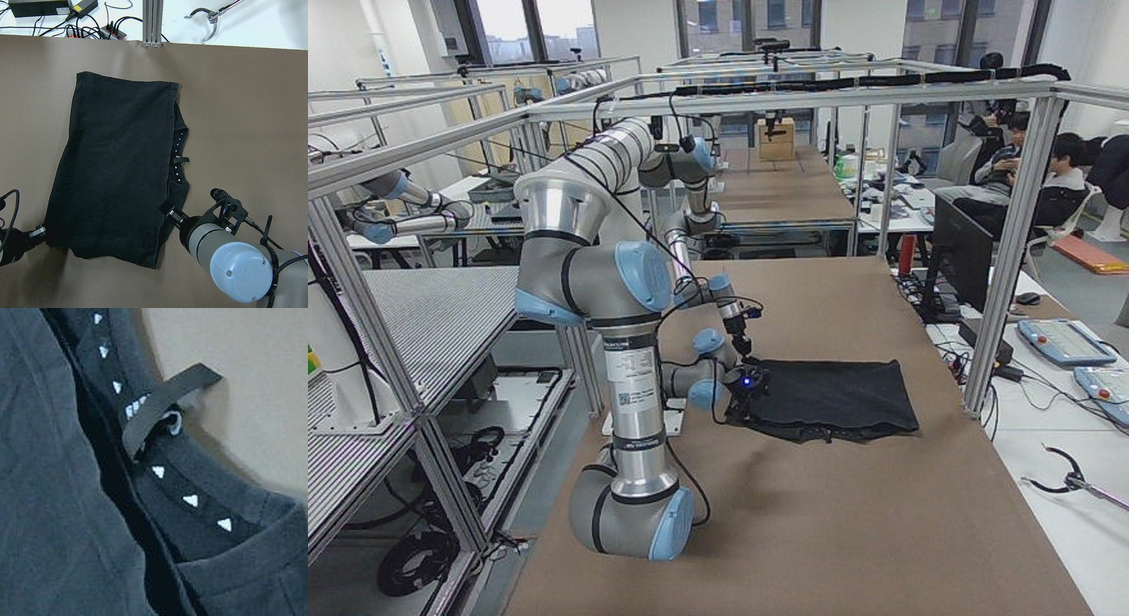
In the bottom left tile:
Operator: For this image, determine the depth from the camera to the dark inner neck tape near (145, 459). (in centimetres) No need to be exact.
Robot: Estimated at 29 cm.
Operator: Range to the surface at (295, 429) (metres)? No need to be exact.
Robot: Roughly 0.27 m.
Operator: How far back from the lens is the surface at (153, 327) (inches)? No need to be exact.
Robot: 13 in.
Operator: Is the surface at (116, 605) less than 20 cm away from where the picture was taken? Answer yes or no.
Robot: no
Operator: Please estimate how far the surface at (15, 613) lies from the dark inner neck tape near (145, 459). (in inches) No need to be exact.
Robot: That's roughly 4 in.
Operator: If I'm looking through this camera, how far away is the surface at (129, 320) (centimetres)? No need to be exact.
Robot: Roughly 33 cm.
